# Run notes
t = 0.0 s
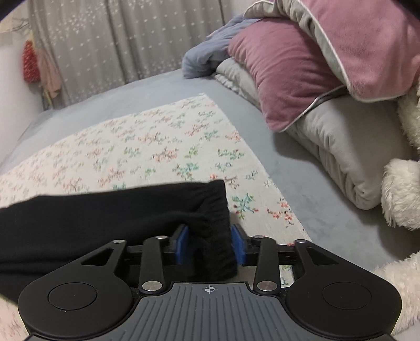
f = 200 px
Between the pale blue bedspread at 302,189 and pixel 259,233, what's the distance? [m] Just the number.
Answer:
0.096
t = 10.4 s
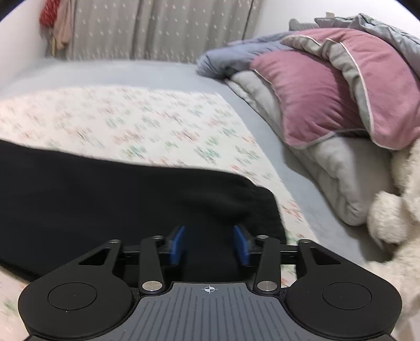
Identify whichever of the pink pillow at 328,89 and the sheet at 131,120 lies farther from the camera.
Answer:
sheet
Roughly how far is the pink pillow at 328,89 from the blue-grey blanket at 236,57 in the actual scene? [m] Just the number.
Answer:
0.591
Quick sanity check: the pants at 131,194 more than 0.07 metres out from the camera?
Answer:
Yes.
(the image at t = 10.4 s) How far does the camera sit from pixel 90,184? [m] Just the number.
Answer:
0.165
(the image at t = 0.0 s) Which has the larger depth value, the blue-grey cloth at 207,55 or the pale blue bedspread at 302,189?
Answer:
blue-grey cloth
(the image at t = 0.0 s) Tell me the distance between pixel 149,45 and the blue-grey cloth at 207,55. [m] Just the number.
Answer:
1.554
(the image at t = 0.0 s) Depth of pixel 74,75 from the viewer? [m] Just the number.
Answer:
1.657
